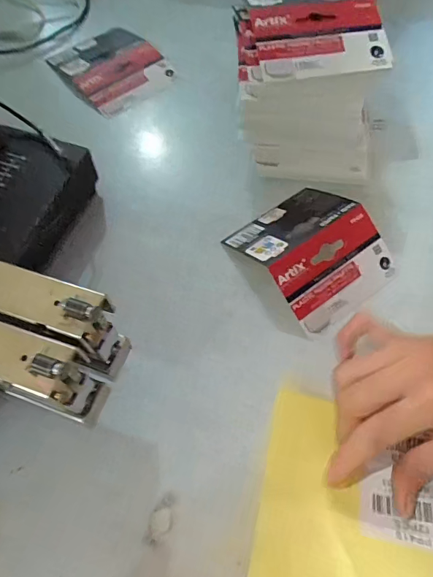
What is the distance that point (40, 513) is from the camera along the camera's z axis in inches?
10.64

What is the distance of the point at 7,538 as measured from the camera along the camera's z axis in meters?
0.261

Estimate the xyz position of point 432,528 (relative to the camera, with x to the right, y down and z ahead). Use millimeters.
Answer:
(126, 140, 249)

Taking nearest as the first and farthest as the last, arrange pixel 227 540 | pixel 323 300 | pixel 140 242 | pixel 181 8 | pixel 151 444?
pixel 227 540 → pixel 151 444 → pixel 323 300 → pixel 140 242 → pixel 181 8

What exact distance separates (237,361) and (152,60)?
35.9 centimetres

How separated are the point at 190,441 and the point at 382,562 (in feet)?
0.425

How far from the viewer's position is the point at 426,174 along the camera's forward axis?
399 millimetres

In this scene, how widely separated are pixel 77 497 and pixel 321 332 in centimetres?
20.2

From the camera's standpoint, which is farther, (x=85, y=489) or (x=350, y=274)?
(x=350, y=274)

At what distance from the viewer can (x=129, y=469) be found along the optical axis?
0.281 meters

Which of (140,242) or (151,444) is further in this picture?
(140,242)

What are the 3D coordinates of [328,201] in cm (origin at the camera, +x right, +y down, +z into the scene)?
(9.4, -7.3, 35.8)

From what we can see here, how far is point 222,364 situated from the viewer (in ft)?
1.020

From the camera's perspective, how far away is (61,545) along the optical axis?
0.262 meters

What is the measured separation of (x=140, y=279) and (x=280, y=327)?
11.9 centimetres

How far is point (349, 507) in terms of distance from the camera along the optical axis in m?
0.259

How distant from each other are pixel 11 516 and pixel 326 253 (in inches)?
10.98

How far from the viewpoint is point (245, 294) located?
34.1 centimetres

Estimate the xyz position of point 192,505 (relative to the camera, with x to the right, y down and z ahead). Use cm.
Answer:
(-1.5, 13.6, 26.8)

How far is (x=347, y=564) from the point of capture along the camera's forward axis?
227 millimetres

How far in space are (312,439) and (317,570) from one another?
80mm

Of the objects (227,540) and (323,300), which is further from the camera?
(323,300)

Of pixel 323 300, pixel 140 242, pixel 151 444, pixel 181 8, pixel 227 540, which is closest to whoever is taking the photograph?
pixel 227 540
